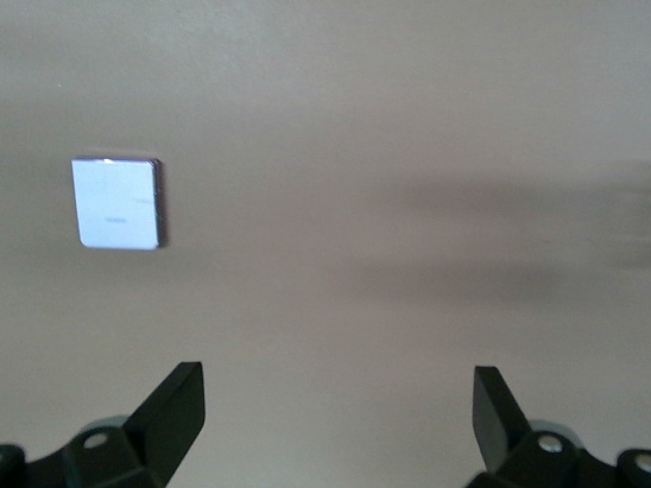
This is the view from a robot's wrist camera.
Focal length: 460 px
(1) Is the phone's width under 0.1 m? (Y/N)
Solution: Y
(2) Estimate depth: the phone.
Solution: 0.434 m
